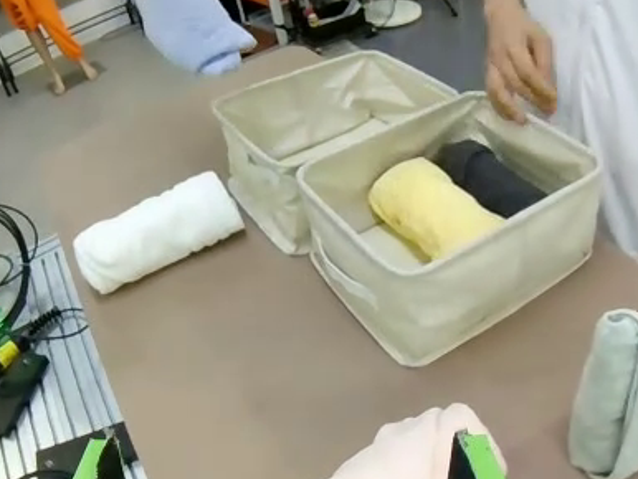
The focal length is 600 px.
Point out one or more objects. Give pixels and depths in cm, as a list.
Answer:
- yellow roll (430, 208): 64.6 cm
- white roll (157, 228): 72.7 cm
- dark grey roll (491, 174): 68.6 cm

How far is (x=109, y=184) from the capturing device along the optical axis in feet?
3.114

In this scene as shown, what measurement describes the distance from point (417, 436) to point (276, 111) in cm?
55.3

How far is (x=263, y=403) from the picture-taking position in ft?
1.950

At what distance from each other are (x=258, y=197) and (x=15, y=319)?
1.659 feet

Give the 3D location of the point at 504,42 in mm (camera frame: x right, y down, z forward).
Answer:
(220, -234, 662)

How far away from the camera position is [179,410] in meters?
0.601

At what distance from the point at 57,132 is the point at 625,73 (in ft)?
10.053

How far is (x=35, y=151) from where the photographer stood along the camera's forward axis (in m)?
2.968

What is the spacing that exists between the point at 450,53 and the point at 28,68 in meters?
2.916

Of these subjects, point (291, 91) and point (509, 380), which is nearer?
point (509, 380)

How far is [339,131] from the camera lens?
0.925 m

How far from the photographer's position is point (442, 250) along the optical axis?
0.614 meters

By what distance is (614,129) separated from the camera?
0.659 m

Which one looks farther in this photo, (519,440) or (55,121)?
(55,121)

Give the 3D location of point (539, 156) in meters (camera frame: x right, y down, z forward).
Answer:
(0.258, -0.099, 0.668)

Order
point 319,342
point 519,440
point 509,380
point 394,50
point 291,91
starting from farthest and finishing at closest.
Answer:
1. point 394,50
2. point 291,91
3. point 319,342
4. point 509,380
5. point 519,440

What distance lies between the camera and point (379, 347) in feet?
2.048
